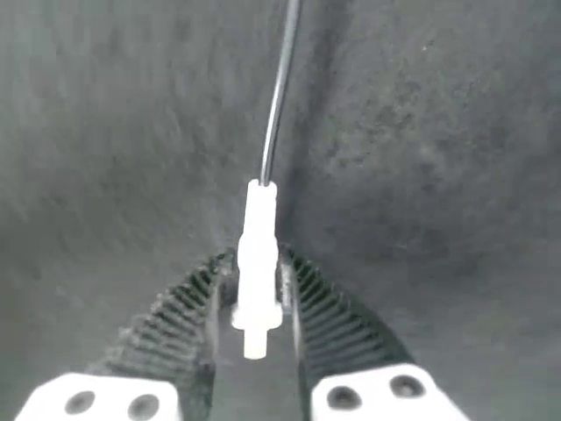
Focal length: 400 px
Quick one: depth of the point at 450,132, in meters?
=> ~0.115 metres
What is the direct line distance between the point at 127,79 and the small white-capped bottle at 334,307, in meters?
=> I can't find the small white-capped bottle in this picture.
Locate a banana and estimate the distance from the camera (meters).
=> I can't tell, because I don't see any banana.
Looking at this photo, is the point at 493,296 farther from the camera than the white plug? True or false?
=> True
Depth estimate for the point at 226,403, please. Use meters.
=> ~0.158 metres
